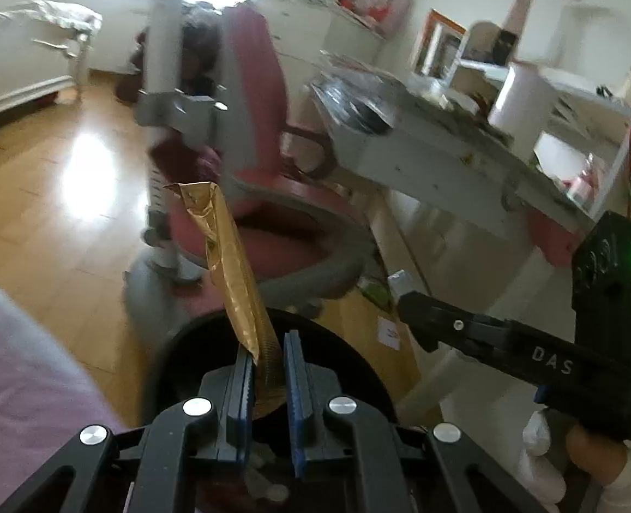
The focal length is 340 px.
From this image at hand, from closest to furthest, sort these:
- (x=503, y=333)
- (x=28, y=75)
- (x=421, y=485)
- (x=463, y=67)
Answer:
(x=421, y=485) < (x=503, y=333) < (x=463, y=67) < (x=28, y=75)

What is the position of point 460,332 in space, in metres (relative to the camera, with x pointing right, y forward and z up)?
(0.080, 0.168, -0.040)

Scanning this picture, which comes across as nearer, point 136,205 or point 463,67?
point 463,67

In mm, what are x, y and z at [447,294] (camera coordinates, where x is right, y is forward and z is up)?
(418, 997, -116)

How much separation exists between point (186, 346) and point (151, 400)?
9.1cm

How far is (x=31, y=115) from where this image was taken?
1.502m

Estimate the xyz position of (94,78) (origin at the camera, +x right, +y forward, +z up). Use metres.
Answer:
(-2.157, 2.491, 1.832)

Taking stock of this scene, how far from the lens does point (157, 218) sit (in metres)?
0.723

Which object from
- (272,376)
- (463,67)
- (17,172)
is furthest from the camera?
(17,172)

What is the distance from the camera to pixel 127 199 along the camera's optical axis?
1264 mm

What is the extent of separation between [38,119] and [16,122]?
0.167m

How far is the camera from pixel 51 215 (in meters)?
0.982

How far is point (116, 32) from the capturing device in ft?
7.819

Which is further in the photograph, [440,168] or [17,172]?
[17,172]

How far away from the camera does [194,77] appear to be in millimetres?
2283

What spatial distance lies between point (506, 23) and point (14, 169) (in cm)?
206.8

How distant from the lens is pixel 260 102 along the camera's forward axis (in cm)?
45.6

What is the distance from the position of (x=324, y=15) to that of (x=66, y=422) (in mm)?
2355

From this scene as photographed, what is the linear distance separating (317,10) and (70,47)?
1757mm

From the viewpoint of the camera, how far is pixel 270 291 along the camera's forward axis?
0.569m

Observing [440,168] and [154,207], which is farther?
[154,207]

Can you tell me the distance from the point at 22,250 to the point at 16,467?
1103 mm

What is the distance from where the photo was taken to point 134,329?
2.481ft
